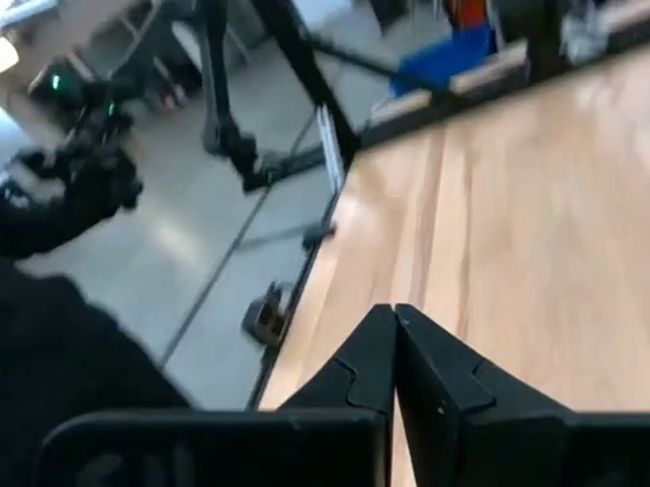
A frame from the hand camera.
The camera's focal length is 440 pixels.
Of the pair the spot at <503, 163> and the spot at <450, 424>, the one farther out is the spot at <503, 163>.
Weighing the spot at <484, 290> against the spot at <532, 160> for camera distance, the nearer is the spot at <484, 290>.
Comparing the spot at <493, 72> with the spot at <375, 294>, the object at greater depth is the spot at <493, 72>.
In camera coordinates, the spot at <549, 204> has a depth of 0.471 metres.
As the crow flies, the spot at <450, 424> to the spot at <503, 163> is 0.573 metres.
